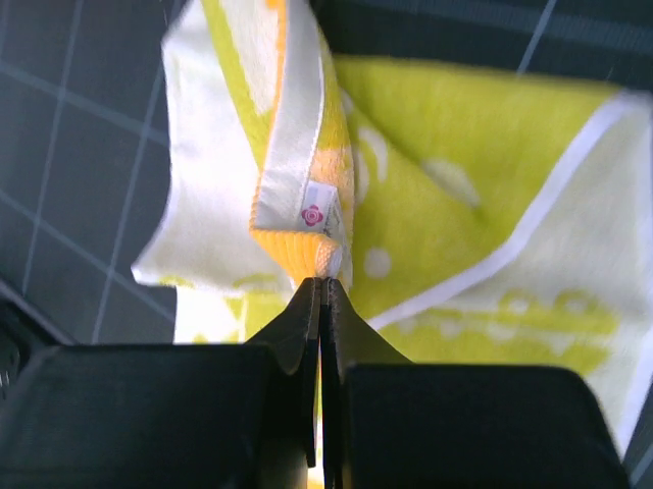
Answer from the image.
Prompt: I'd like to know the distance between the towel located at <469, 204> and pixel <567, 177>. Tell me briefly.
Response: Straight-line distance, the towel located at <469, 204> to pixel <567, 177>: 0.04 m.

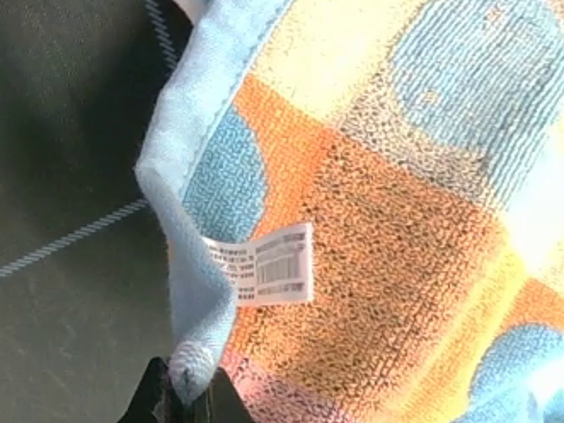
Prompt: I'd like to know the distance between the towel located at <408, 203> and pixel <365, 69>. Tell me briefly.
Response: Straight-line distance, the towel located at <408, 203> to pixel <365, 69>: 0.03 m.

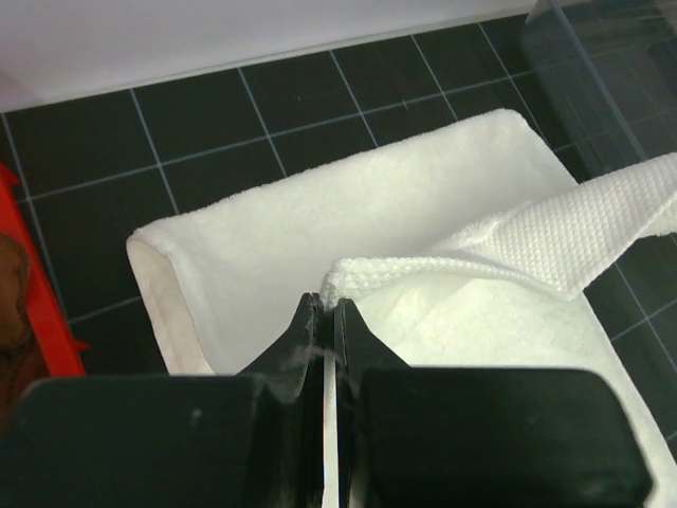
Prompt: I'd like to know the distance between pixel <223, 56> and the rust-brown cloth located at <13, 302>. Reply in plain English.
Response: Straight-line distance, pixel <223, 56> to the rust-brown cloth located at <13, 302>: 0.29 m.

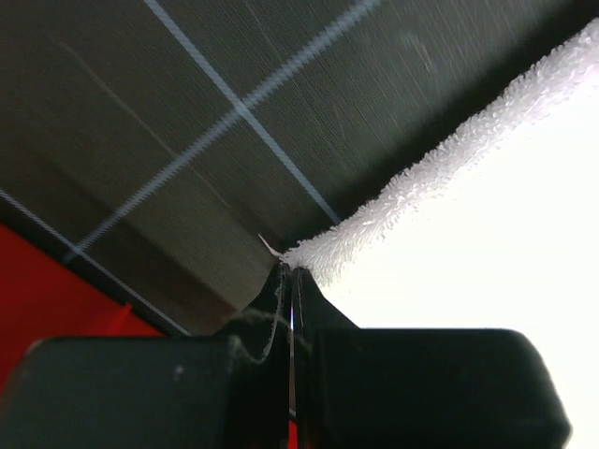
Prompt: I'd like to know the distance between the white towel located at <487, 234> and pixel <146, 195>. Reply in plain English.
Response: Straight-line distance, the white towel located at <487, 234> to pixel <146, 195>: 0.13 m.

